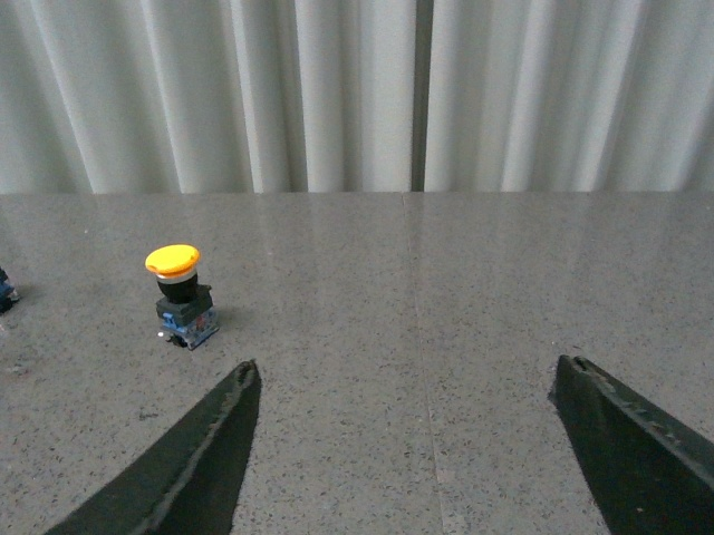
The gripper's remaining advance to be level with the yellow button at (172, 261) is 8 in.
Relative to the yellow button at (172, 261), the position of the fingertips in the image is lower.
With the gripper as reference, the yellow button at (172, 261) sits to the left.
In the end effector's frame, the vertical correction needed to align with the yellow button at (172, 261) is 3 in down.
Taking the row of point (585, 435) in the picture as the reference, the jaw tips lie above it.
